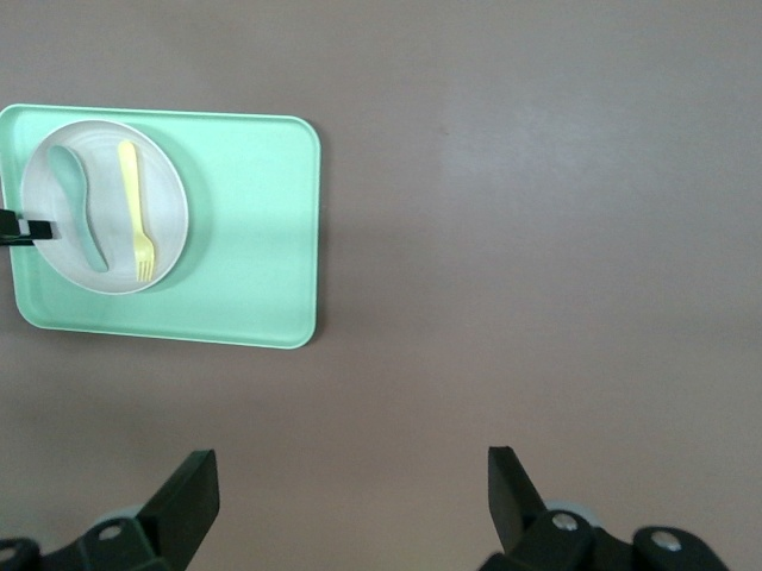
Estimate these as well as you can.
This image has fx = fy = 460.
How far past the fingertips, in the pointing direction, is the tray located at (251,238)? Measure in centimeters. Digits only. 38.3
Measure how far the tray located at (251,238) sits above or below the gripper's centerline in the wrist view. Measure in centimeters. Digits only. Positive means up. 7.3
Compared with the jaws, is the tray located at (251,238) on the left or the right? left
